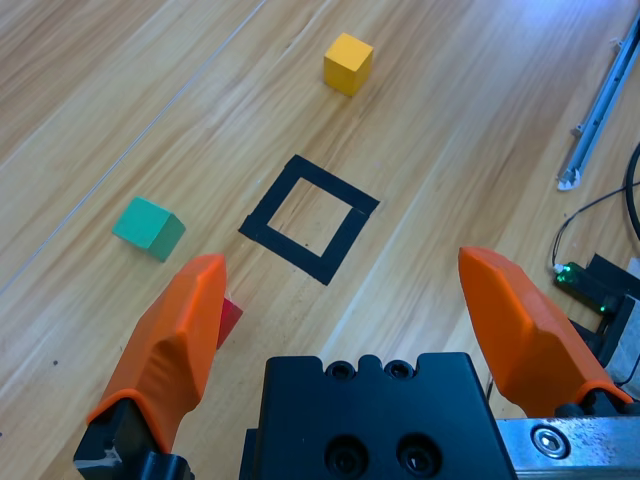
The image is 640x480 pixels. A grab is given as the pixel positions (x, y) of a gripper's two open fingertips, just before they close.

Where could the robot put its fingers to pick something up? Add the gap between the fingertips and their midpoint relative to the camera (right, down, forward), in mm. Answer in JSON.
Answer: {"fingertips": [[151, 274], [158, 197]], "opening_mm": 78, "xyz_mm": [-156, -8, 374]}

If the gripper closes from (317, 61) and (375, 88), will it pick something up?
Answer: Yes

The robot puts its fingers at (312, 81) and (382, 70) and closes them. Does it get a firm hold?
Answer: Yes

